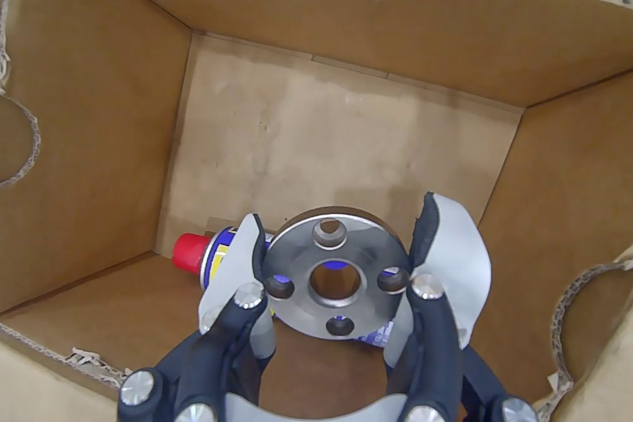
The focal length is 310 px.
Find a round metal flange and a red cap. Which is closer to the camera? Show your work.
Round metal flange: at (352, 240), depth ≈ 10.9 cm
Red cap: at (188, 249), depth ≈ 25.4 cm
Compare the depths: 10.9 < 25.4
Closer to the camera: round metal flange
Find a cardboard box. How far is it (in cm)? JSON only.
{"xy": [143, 74], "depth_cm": 22.5}
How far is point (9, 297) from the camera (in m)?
0.178
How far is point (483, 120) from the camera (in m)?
0.238
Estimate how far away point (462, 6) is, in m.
0.125
